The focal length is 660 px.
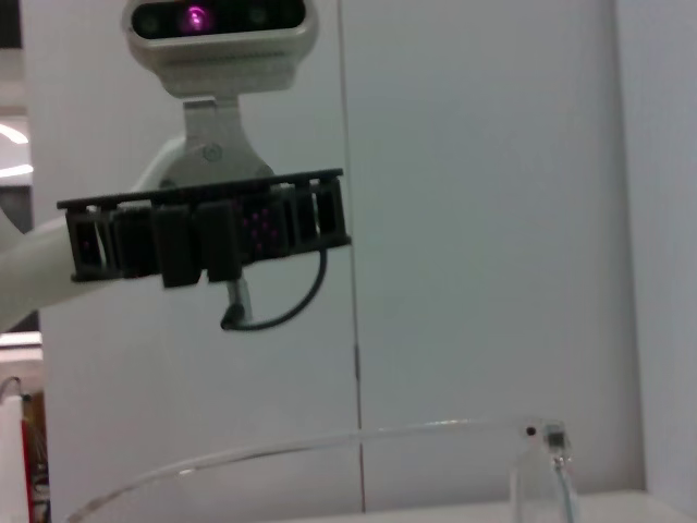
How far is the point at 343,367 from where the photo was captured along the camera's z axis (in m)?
0.819

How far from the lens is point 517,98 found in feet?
2.726

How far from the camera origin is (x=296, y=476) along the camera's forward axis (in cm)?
81.8

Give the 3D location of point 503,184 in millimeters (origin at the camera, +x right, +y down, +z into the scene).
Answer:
(186, -99, 832)

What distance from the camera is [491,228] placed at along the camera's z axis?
83.2cm

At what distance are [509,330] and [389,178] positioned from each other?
24.6cm

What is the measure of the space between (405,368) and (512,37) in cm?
43.5

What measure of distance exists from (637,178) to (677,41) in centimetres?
16.1

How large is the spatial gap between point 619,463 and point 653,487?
50 millimetres

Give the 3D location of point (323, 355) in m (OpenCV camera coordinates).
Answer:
(-0.040, 0.114, 0.816)

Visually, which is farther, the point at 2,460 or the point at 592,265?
the point at 2,460

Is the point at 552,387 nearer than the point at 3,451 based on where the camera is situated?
Yes

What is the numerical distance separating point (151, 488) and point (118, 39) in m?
0.536

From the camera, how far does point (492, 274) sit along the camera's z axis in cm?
83.3

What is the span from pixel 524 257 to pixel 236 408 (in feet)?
1.327

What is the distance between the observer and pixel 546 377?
2.767 ft

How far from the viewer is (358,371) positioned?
0.821 meters

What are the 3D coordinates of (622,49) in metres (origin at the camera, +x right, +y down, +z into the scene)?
(0.329, -0.265, 0.824)

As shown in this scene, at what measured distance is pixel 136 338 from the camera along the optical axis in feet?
2.609

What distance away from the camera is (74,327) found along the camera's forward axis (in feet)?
2.586
